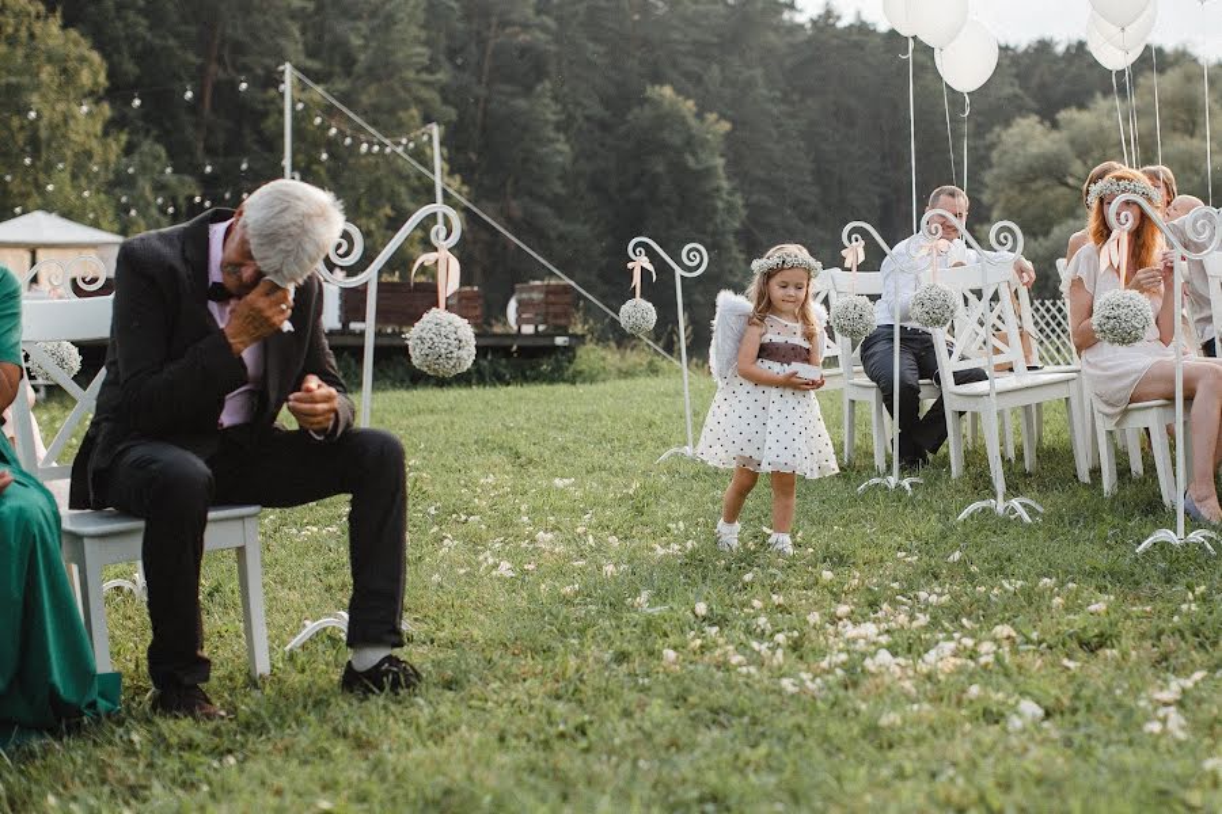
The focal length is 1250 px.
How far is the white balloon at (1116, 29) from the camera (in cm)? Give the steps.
Edge pixels: (1088, 23), (1155, 23)
Physical size ~ 36.7 cm
Size in pixels = 1155 - 1088 = 67 px
Depth = focal length * physical size / size in pixels = 1250 * 36.7 / 67 = 684.7 cm
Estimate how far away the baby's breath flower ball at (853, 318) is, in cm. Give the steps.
Edge pixels: (854, 293), (854, 343)
Physical size ~ 21.6 cm
Size in pixels = 343 - 293 = 50 px
Depth = focal length * physical size / size in pixels = 1250 * 21.6 / 50 = 540.0 cm
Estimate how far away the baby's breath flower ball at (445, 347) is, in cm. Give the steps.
Edge pixels: (441, 308), (441, 378)
Physical size ~ 17.7 cm
Size in pixels = 378 - 308 = 70 px
Depth = focal length * physical size / size in pixels = 1250 * 17.7 / 70 = 316.1 cm
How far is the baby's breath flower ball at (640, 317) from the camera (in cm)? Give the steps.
Edge pixels: (618, 316), (657, 316)
Physical size ~ 20.8 cm
Size in pixels = 657 - 618 = 39 px
Depth = focal length * physical size / size in pixels = 1250 * 20.8 / 39 = 666.7 cm
